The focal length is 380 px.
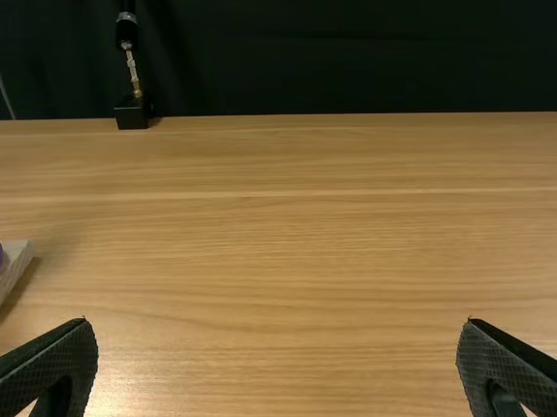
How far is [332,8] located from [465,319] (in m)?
0.526

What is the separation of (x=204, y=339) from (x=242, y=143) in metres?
0.319

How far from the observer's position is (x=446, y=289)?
30.3 cm

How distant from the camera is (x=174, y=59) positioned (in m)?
0.658

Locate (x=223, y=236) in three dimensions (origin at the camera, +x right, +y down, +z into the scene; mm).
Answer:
(-52, 26, 361)

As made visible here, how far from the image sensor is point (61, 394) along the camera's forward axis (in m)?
0.083

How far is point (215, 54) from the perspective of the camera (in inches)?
25.63

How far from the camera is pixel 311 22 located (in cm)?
61.8

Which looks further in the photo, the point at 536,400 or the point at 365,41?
the point at 365,41

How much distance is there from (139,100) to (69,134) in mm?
116

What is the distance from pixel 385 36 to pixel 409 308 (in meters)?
0.503

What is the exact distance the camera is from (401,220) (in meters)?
0.377

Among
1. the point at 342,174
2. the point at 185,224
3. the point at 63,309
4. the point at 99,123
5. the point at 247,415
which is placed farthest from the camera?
the point at 99,123

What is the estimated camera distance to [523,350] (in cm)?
7.3

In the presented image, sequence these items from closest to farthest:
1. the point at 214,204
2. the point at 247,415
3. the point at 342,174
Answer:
the point at 247,415, the point at 214,204, the point at 342,174

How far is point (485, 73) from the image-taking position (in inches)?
25.59

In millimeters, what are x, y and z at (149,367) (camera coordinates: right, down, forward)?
(-86, 106, 251)

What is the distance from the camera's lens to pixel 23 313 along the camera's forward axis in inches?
11.34

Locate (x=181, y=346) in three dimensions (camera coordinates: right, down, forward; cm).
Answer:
(-6.8, 9.7, 26.3)

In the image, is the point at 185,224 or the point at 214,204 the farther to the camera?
the point at 214,204

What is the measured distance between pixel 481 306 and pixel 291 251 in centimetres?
15.8

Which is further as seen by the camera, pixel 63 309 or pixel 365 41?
pixel 365 41

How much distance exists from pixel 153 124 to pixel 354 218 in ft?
1.209
